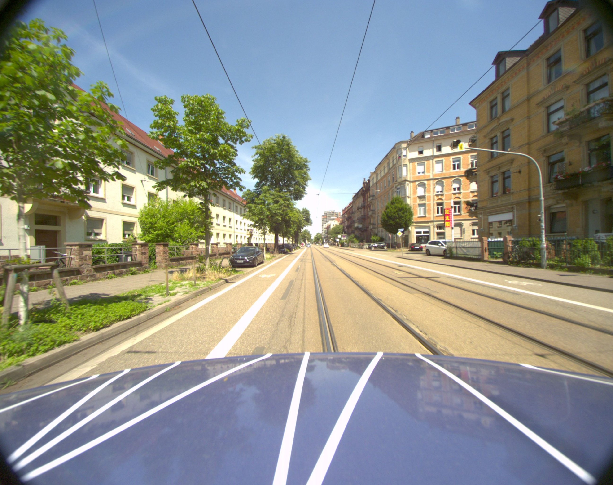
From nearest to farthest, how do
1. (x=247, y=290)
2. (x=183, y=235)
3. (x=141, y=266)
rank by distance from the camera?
(x=247, y=290) → (x=141, y=266) → (x=183, y=235)

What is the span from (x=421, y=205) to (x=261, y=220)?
3073cm

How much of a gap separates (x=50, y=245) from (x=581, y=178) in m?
31.1

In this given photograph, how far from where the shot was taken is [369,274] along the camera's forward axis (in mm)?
12035

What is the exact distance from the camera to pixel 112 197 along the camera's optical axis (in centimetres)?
1607

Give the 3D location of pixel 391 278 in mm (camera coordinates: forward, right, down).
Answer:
(10466, 4049, 1646)

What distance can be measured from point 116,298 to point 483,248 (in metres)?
18.8

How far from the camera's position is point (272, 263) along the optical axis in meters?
18.4

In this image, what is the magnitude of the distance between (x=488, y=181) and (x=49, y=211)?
1307 inches

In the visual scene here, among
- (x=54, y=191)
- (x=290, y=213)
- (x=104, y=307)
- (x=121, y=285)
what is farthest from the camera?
(x=290, y=213)

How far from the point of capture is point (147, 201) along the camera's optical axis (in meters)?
19.6

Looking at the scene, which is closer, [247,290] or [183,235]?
[247,290]

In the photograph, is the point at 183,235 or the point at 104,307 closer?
the point at 104,307

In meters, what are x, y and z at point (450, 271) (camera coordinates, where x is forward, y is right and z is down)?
(13.24, 8.77, 1.63)

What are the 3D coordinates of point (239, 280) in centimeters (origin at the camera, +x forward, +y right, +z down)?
(1055, -334, 174)

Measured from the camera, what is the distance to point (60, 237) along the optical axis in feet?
41.8

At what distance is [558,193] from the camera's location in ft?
46.2

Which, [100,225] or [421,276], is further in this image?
[100,225]

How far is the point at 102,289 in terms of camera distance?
306 inches

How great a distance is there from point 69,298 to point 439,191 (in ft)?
149

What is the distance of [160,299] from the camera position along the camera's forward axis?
6.44 metres

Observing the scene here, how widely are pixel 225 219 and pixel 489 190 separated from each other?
3607cm

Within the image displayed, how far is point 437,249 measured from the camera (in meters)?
20.2
